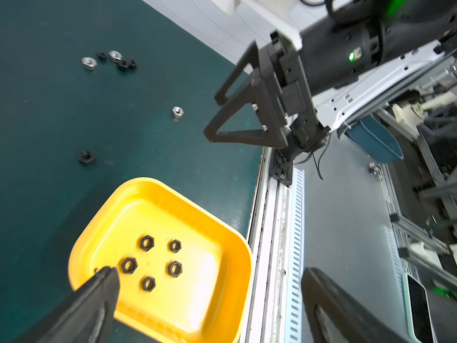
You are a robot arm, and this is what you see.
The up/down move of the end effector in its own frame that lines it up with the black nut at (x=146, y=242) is 6.2 in down.
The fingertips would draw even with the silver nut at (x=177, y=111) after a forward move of 16.3 in.
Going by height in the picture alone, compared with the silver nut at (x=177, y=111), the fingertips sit lower.
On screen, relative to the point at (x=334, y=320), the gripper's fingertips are higher.
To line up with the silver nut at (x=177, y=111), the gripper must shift left.
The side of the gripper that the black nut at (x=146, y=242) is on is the left.
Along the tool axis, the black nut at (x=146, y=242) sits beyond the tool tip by 6.8 in.
